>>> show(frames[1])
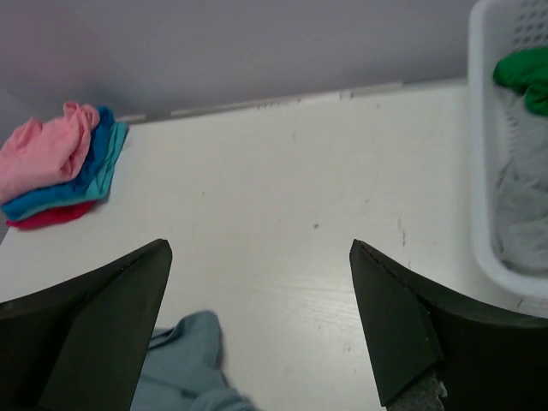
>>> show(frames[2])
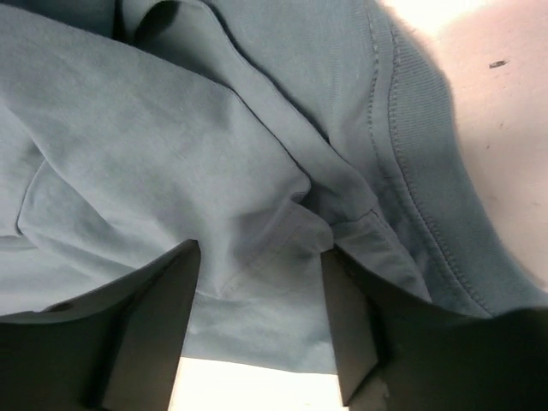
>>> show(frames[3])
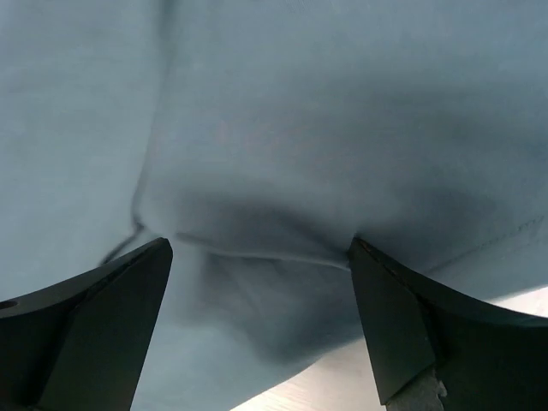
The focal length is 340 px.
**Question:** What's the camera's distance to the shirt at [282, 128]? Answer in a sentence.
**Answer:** The camera is separated from the shirt at [282, 128] by 141 mm.

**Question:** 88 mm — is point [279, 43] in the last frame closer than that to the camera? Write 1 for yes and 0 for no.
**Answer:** 0

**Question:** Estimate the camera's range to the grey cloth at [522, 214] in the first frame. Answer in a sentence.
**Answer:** The camera's distance to the grey cloth at [522, 214] in the first frame comes out to 332 mm.

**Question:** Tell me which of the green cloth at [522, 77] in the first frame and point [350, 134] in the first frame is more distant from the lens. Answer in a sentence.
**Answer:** Seen from the camera, of the green cloth at [522, 77] in the first frame and point [350, 134] in the first frame the further one is point [350, 134] in the first frame.

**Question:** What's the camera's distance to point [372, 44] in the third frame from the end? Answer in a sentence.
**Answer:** Measured from the camera, point [372, 44] in the third frame from the end is 475 mm away.

